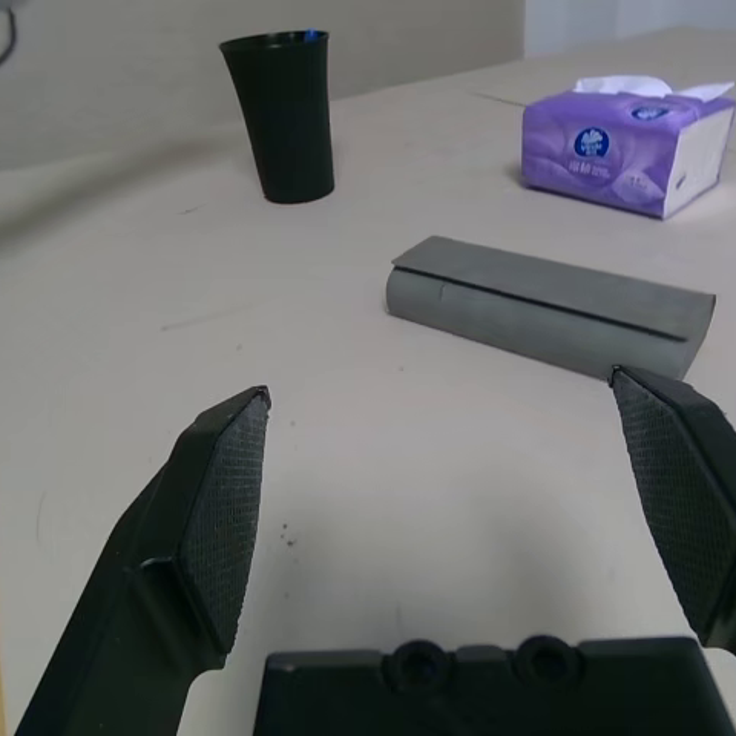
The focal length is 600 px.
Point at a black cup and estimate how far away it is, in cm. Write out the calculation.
Position in the image: (278, 69)
Endpoints: (273, 35), (287, 203)
Apparent size = sqrt((287 - 273)^2 + (203 - 35)^2) = 169 px
Actual size ≈ 12.8 cm
Distance from the camera = focal length * actual size / apparent size = 600 * 12.8 / 169 = 45.4 cm
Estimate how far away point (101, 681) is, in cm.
6.8
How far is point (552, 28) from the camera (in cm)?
130.3
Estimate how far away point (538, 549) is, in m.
0.206
